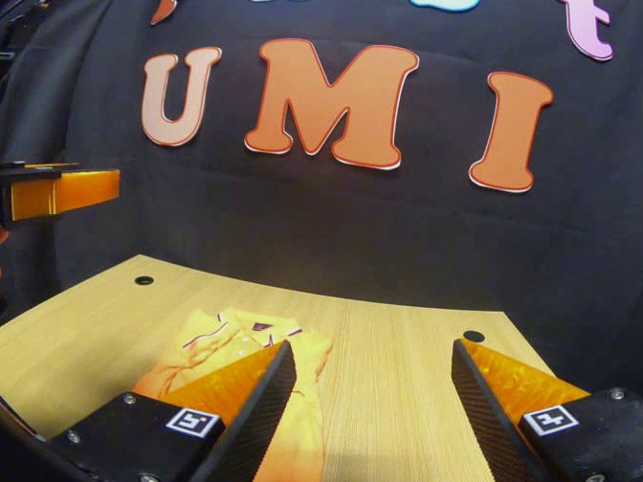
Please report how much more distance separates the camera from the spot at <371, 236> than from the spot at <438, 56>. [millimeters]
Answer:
191 millimeters
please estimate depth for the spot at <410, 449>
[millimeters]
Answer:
299 millimeters
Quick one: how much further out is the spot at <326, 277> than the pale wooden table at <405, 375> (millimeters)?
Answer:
268 millimeters
